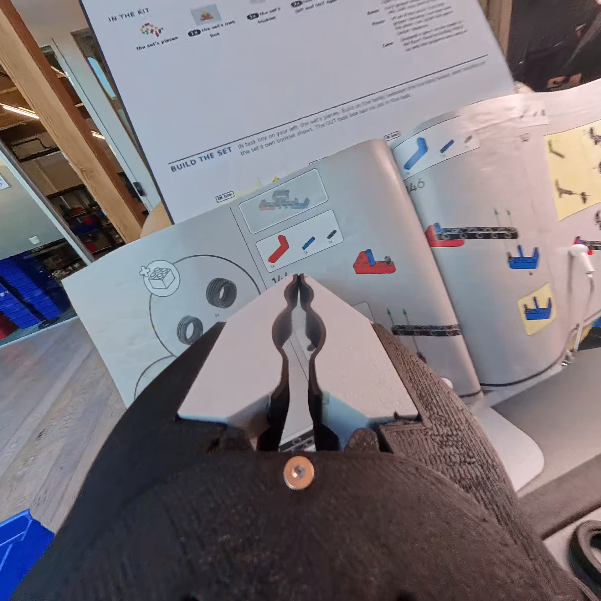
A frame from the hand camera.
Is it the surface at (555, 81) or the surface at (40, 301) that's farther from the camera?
the surface at (40, 301)

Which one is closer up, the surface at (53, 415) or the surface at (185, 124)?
the surface at (185, 124)

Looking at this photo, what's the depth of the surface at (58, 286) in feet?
12.2 ft

